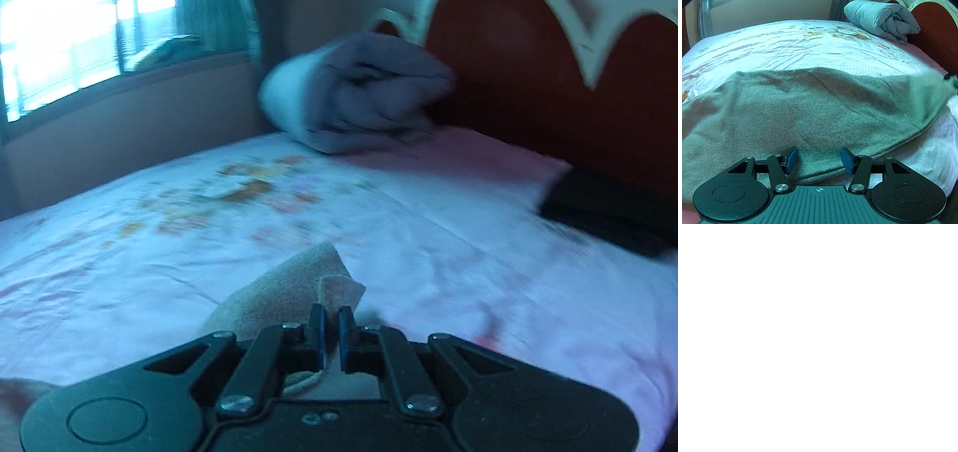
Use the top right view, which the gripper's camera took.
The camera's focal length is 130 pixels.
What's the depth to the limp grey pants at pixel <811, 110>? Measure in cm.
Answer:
19.0 cm
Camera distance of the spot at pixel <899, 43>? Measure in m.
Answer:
0.753 m
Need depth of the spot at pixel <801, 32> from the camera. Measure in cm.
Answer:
51.7 cm
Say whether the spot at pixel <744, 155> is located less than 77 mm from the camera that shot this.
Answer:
No
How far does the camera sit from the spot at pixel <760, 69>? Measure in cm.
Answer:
27.7 cm
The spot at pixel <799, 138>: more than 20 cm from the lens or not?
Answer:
No
